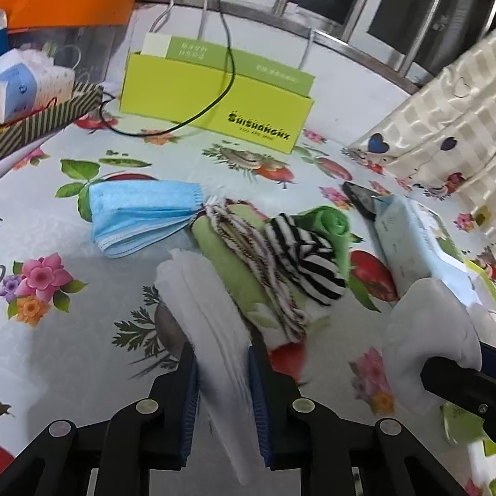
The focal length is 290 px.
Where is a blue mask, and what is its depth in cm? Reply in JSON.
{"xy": [135, 213], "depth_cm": 18.9}
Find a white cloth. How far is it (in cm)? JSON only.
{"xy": [190, 285], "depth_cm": 12.2}
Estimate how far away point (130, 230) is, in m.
0.19
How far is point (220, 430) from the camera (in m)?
0.11
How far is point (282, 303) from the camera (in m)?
0.16
